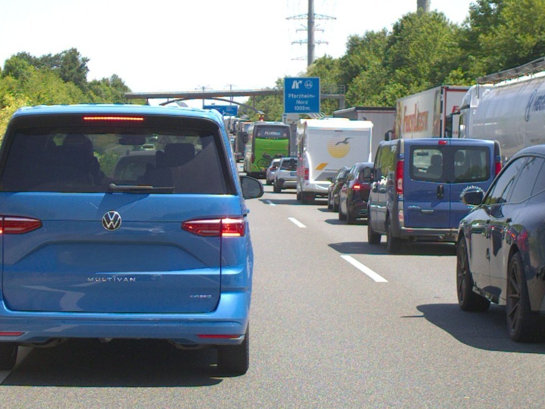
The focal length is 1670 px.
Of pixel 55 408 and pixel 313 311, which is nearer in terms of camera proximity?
pixel 55 408

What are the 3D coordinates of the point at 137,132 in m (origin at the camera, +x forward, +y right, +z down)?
(11.07, -0.89, -0.47)

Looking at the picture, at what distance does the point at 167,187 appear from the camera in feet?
36.1

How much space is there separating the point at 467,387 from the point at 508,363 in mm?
1367

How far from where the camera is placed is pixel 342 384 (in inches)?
454

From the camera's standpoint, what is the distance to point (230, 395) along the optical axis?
1085cm

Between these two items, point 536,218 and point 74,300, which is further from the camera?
point 536,218

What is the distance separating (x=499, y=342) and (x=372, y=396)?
358 centimetres

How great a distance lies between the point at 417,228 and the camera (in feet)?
90.1

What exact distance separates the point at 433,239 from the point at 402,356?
1498cm

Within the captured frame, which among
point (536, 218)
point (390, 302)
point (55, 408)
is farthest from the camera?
point (390, 302)

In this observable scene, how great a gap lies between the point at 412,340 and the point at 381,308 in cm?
311

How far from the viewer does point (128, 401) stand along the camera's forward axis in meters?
10.5

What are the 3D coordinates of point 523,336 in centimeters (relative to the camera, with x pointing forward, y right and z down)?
(1481, 220, 115)

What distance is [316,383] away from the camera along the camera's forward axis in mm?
11508

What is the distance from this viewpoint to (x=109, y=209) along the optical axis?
10.9m

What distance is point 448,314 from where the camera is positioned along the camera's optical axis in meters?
16.9

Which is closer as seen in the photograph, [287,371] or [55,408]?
[55,408]

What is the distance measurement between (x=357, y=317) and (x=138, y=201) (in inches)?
231

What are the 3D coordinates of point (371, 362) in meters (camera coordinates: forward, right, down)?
(12.81, 0.76, 1.19)

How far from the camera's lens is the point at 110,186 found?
10945mm

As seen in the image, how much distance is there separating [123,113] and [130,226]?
2.82 ft

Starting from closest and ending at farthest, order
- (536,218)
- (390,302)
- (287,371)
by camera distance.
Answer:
(287,371) → (536,218) → (390,302)
